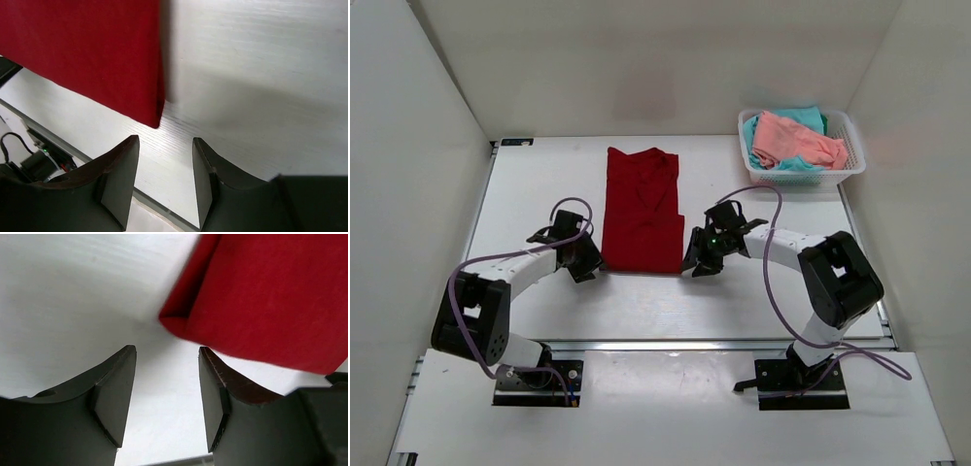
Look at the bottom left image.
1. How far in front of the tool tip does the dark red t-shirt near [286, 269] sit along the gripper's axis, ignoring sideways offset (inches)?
Around 2 inches to go.
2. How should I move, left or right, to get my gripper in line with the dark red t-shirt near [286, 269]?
I'd say right.
